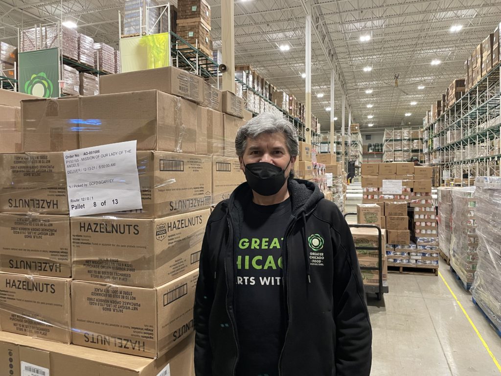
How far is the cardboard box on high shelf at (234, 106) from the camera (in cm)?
237.9
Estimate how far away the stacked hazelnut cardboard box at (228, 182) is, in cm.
223.2
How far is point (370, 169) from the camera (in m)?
7.06
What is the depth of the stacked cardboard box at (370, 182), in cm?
700.4
